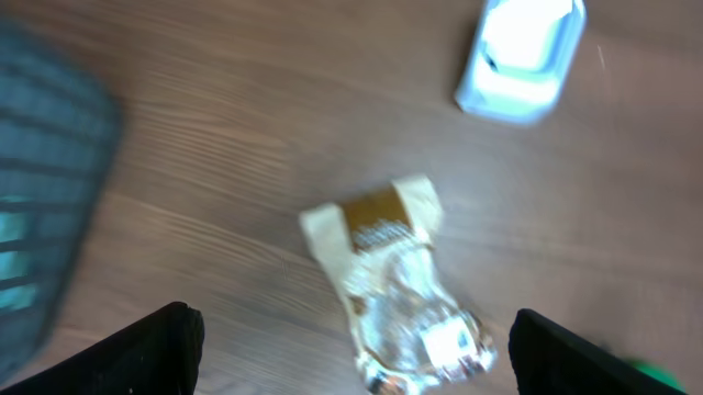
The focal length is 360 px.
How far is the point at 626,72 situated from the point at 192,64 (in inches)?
20.97

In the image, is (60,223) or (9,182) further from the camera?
(60,223)

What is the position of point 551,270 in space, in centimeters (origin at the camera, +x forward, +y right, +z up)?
(41.5, 23.2, -8.4)

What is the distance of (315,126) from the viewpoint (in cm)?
43.0

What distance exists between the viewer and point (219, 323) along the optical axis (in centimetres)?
41.4

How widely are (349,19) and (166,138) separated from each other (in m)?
0.27

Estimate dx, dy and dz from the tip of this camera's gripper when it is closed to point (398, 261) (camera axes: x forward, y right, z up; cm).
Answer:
(31.1, 5.2, -3.8)

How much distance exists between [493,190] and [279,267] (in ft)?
0.88

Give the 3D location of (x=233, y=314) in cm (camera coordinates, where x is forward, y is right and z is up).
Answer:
(41.5, -14.0, -13.5)

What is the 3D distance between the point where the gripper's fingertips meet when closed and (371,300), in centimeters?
32.1

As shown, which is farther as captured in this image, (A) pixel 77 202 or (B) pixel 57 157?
(A) pixel 77 202

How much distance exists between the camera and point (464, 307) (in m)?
0.41

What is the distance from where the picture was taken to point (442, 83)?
43.3cm

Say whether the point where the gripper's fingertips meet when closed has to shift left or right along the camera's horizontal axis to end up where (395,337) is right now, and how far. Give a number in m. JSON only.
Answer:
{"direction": "right", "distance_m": 0.047}

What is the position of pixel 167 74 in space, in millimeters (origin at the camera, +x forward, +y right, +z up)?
(437, -229, 154)

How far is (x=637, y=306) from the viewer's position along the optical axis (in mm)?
411

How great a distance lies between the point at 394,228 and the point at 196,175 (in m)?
0.24

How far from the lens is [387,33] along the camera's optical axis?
1.439 ft

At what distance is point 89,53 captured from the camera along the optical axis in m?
0.44

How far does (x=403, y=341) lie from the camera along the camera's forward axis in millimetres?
382

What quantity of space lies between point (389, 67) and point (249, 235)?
26.3 centimetres

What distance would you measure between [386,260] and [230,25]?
346mm

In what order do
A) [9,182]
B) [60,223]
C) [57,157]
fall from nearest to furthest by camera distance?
1. [9,182]
2. [57,157]
3. [60,223]

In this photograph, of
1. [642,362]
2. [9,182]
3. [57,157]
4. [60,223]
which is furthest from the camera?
[642,362]

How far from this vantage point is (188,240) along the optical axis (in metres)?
0.42

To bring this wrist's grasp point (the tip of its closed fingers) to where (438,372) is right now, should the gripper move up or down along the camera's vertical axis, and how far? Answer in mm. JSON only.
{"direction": "down", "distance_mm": 151}
